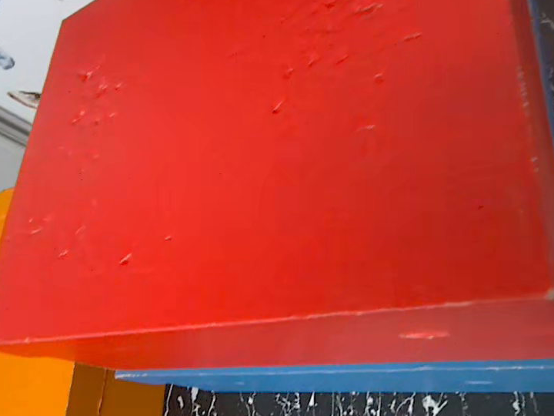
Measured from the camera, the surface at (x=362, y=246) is 19.4 centimetres away.
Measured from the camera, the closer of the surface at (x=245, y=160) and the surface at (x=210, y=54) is the surface at (x=245, y=160).
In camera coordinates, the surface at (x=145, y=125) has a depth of 30.6 centimetres.
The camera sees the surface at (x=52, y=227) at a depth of 32.9 centimetres.
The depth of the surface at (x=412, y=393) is 40.4 centimetres.
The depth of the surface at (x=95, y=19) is 39.4 centimetres.
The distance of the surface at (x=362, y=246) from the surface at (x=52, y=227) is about 22.0 centimetres.
